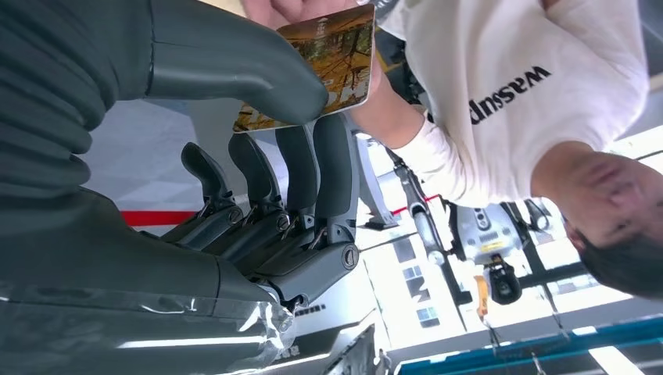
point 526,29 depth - 29.2 inches
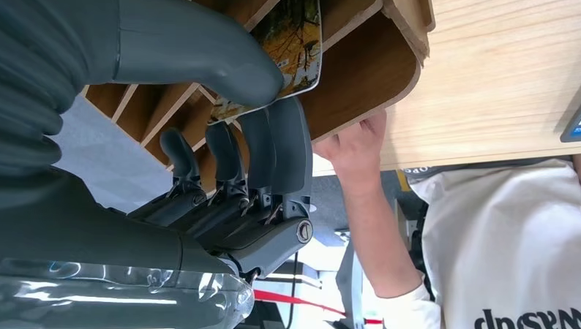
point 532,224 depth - 26.4 inches
